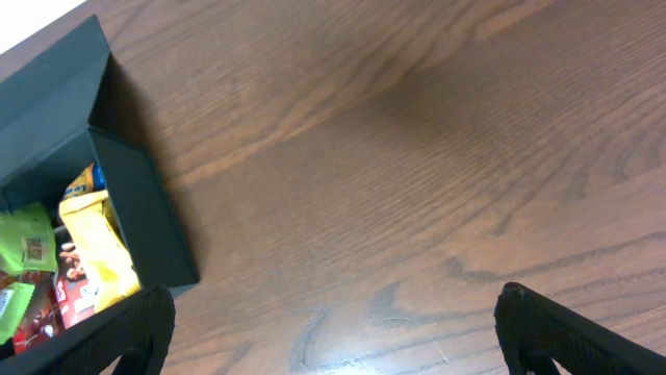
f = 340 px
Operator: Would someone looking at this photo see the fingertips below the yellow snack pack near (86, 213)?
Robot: Yes.
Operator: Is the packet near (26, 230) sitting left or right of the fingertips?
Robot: That's left.
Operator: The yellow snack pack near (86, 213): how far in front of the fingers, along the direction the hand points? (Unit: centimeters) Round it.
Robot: About 21cm along the axis.
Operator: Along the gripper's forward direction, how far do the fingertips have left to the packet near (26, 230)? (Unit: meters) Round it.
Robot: Close to 0.21m.
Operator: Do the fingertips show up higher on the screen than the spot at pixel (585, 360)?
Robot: Yes.
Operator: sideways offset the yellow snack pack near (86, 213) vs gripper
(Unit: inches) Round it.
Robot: Maybe 9in left.
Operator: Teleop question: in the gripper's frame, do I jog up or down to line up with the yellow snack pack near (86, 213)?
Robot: Move down.
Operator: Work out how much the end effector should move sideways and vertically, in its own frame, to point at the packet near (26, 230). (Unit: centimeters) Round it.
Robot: It's 30cm left and 11cm down in the gripper's frame.
